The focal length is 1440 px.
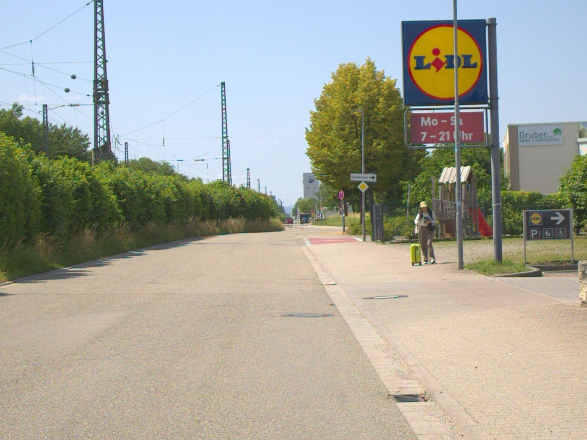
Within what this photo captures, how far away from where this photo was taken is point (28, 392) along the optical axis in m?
12.9

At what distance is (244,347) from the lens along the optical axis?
17.2m

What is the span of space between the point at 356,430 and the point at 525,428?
124cm

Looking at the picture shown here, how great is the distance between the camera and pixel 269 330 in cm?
1977

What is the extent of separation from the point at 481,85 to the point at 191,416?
22846 mm

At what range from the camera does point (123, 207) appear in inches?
2282

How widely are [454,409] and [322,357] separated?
4.71 meters

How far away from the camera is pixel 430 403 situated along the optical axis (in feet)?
39.8

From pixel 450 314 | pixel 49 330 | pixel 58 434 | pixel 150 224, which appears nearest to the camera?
pixel 58 434

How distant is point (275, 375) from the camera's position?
14.3 metres

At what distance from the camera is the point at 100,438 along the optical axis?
10153 mm

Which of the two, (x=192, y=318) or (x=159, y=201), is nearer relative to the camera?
(x=192, y=318)

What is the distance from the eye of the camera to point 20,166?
3487 centimetres

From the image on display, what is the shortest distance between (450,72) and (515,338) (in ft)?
54.2

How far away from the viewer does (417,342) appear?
17301mm

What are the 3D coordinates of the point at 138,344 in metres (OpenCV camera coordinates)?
(-1.90, 1.52, 17.62)

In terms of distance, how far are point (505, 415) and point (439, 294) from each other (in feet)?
51.7

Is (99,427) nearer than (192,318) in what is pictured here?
Yes

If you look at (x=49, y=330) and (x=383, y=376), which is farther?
(x=49, y=330)

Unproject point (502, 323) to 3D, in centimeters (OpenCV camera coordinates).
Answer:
(283, 140, 1948)

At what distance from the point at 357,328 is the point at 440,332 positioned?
1923 millimetres

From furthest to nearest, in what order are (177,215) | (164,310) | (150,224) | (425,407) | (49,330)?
(177,215), (150,224), (164,310), (49,330), (425,407)

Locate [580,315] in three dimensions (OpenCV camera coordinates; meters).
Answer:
(3.97, 1.31, 19.93)
